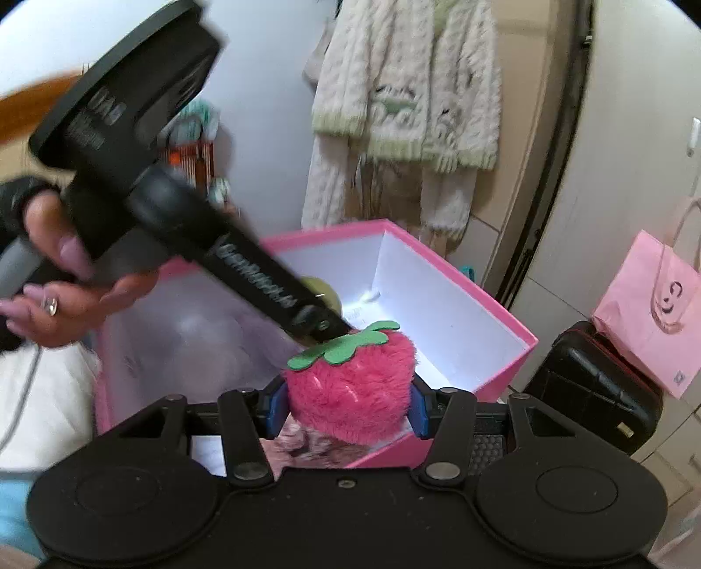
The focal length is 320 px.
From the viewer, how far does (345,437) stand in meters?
0.117

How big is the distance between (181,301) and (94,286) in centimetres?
16.8

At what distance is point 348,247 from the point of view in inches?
13.38

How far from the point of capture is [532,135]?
773 mm

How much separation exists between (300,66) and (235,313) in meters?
1.228

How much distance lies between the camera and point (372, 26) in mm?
552

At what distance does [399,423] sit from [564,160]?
0.888m

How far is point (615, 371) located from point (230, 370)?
0.757 metres

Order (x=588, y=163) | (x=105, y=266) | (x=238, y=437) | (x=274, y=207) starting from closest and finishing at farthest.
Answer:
(x=238, y=437)
(x=105, y=266)
(x=588, y=163)
(x=274, y=207)

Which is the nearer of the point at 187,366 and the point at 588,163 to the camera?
the point at 187,366

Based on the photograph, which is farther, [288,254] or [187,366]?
[288,254]

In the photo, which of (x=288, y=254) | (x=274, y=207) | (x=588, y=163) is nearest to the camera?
(x=288, y=254)

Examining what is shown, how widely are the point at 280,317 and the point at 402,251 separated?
24.1 centimetres

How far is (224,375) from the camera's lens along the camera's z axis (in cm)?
26.3

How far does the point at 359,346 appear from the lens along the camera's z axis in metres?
0.131

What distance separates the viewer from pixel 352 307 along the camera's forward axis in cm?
38.8

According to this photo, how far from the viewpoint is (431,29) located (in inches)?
23.06

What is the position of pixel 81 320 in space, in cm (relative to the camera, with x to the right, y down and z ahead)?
(-11.3, 0.7, 10.6)

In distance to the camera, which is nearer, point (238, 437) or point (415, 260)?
point (238, 437)

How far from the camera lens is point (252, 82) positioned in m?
1.020

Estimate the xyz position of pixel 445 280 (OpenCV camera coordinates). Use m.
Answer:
(0.091, -0.022, 0.289)

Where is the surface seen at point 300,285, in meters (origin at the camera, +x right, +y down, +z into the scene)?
(-0.016, -0.007, 0.115)

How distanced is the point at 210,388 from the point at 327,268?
169 mm
